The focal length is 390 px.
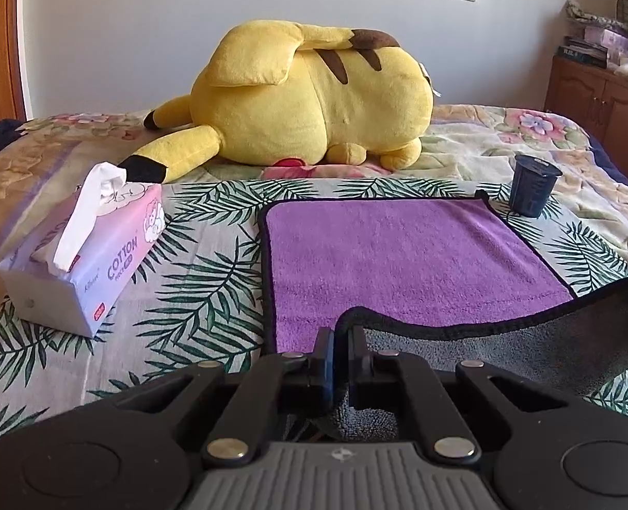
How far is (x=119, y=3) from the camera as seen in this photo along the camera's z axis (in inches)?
44.83

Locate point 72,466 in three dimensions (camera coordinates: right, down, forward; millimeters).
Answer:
(-43, 37, 50)

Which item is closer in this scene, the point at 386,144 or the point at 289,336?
the point at 289,336

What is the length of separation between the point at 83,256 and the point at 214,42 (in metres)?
1.38

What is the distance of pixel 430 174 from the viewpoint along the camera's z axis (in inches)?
22.99

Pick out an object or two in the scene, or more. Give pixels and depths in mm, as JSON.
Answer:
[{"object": "towel", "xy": [407, 251], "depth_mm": 351}]

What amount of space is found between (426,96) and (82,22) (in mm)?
1472

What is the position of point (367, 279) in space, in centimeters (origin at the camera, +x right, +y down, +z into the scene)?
(4.4, 2.0, 31.4)

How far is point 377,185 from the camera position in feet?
1.56

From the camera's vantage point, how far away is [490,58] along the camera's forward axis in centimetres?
142.7

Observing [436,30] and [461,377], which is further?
[436,30]

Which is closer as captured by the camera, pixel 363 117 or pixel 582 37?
pixel 363 117

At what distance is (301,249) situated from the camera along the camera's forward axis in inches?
13.53

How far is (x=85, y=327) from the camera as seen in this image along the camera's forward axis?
0.776 feet

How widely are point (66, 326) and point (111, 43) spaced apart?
1.50m

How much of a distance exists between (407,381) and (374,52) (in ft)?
1.86

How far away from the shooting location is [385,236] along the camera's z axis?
37.0 centimetres

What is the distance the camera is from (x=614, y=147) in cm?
115.0
